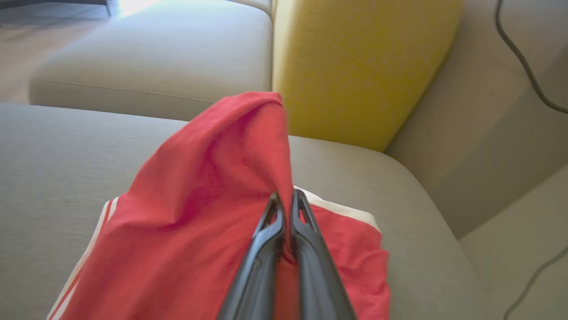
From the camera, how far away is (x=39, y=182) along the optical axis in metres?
0.248

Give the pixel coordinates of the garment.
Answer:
(200, 199)

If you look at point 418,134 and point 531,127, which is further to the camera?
point 418,134

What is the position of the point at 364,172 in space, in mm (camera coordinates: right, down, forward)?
(146, 23, 398)

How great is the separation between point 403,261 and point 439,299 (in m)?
0.050

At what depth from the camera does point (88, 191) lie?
25.2cm

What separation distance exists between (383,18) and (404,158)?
0.905 ft

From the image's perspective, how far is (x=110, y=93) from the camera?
0.499 meters

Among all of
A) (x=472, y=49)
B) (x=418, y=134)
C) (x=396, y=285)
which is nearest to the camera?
(x=396, y=285)

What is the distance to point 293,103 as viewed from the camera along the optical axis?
474 mm

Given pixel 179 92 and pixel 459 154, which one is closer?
pixel 459 154

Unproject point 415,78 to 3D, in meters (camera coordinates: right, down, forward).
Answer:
(0.247, -0.153, 0.411)

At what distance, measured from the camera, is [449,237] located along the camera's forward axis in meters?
0.316

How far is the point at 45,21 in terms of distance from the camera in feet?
5.347

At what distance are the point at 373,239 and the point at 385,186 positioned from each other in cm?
15.5

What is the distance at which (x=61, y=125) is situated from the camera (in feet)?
1.106

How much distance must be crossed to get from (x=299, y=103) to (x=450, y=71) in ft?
0.901

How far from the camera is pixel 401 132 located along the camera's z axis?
486 mm
